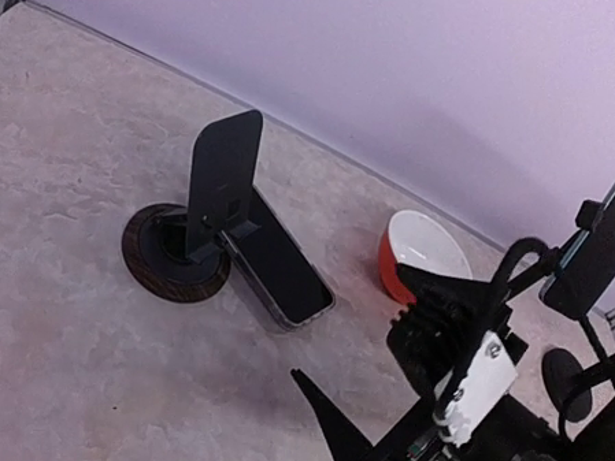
Comparing the surface at (x=595, y=308) with the surface at (x=321, y=349), the nearer to the camera is the surface at (x=321, y=349).
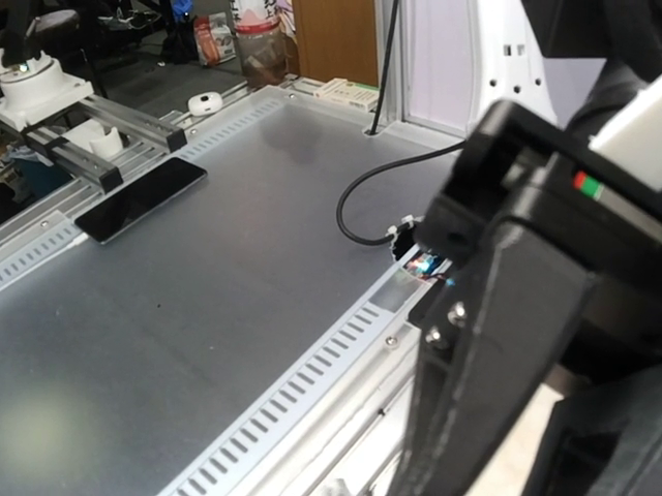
Comparing the surface at (x=138, y=238) with the surface at (x=294, y=432), the nearer to the camera is the surface at (x=294, y=432).
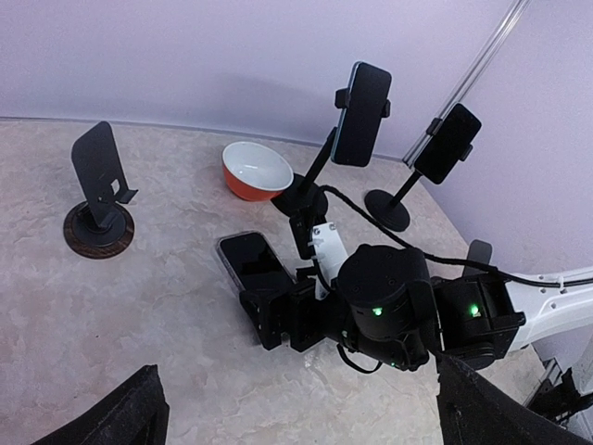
Comparing the surface at (x=222, y=371) with the surface at (x=100, y=62), the nearer to the camera is the surface at (x=222, y=371).
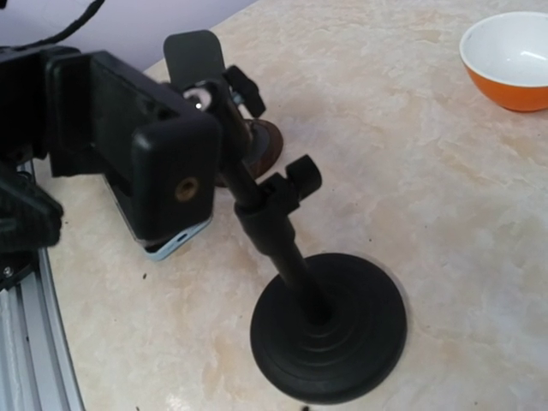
Comparing the surface at (x=447, y=349) with the surface at (x=318, y=72), the nearer to the camera is the surface at (x=447, y=349).
